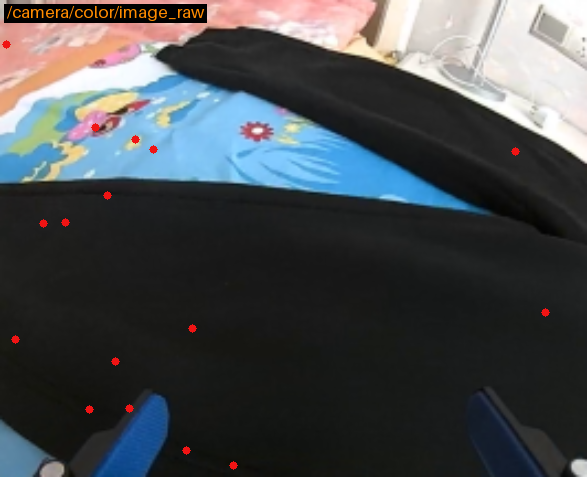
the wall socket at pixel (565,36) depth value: 561 mm
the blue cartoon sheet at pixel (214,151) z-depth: 304 mm
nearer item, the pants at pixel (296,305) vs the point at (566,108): the pants at pixel (296,305)
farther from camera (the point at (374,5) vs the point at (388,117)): the point at (374,5)
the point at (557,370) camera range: 171 mm
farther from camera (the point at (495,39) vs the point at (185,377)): the point at (495,39)
